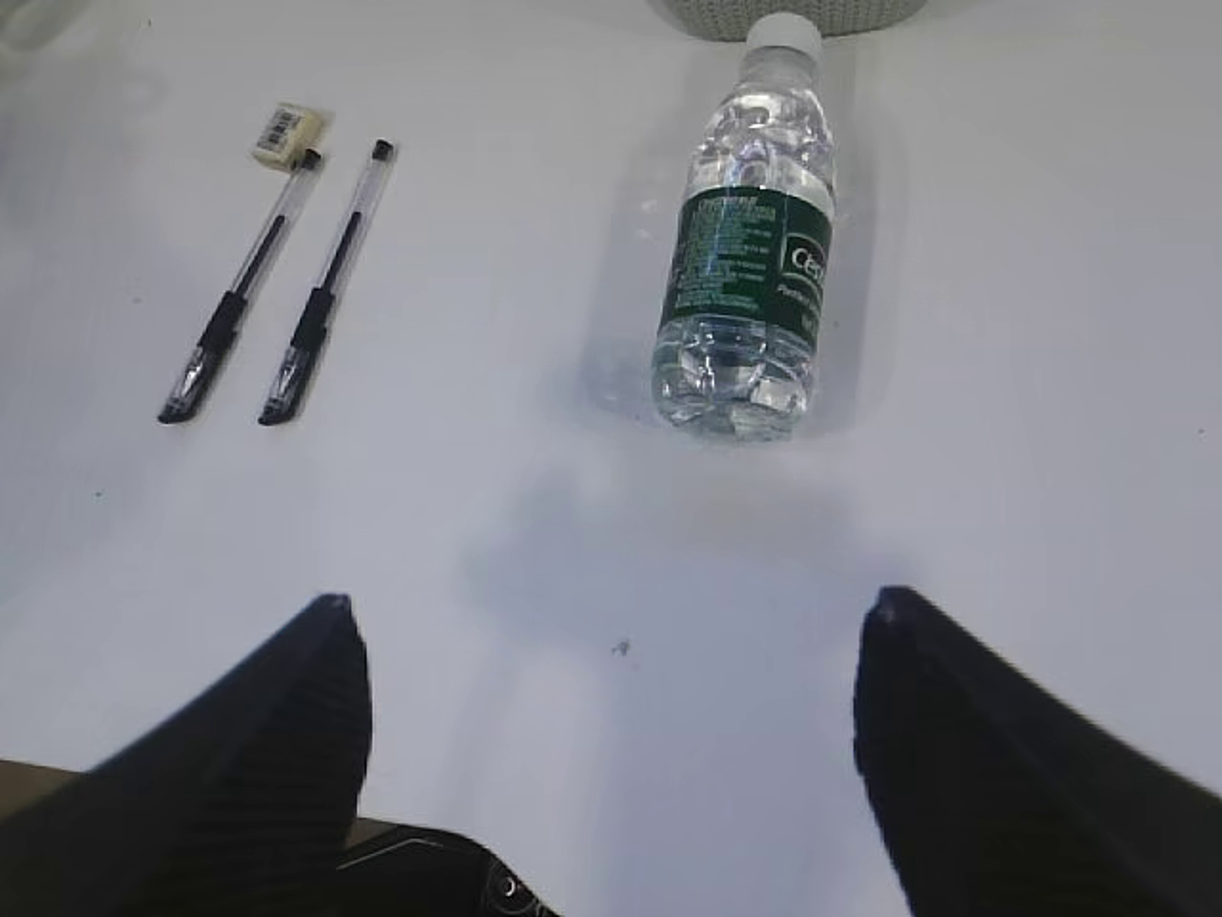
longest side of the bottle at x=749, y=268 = 6.4in
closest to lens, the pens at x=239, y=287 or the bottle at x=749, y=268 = The bottle
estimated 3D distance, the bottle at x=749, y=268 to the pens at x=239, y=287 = 10.0in
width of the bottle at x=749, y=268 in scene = 2.3in
